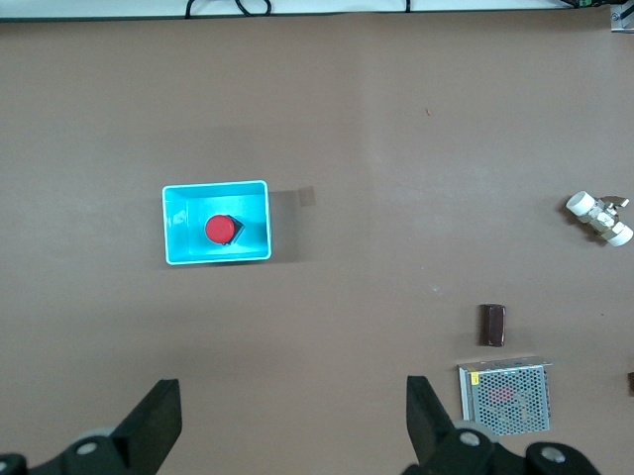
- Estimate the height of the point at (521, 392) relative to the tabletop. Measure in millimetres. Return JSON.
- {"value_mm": 24}
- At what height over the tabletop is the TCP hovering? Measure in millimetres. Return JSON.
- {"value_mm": 433}
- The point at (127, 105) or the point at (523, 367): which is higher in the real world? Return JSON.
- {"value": "point at (523, 367)"}
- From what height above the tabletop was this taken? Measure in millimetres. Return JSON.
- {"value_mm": 596}
